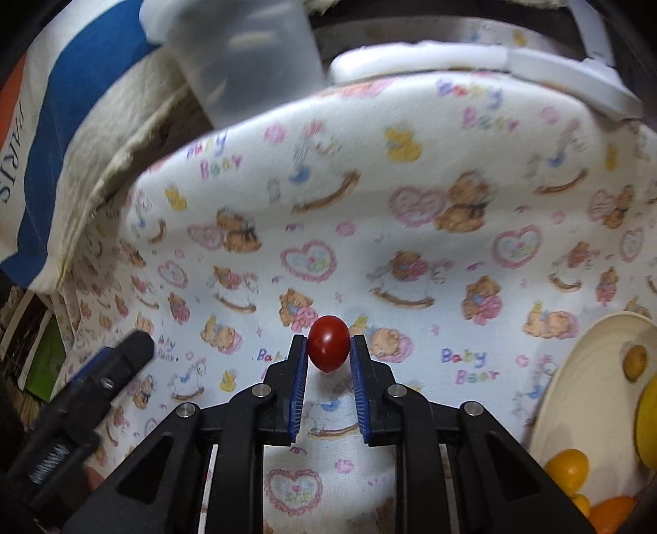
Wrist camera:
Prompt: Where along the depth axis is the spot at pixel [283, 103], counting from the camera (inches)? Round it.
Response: ~4 inches

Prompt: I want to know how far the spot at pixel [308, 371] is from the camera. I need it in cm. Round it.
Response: ~16 centimetres

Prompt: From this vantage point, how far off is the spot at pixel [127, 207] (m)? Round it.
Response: ~0.14 metres

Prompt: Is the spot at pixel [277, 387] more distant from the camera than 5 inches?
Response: nope

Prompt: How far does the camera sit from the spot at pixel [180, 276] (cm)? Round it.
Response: ~19 centimetres

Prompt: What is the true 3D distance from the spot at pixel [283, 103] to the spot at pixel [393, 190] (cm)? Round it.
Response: ~7 centimetres

